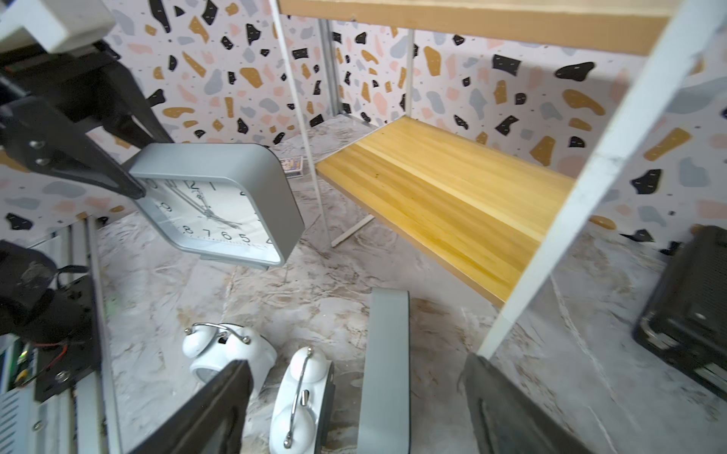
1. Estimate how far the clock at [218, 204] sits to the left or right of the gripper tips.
Approximately 12.2 centimetres left.
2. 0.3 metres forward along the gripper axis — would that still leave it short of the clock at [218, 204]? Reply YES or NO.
NO
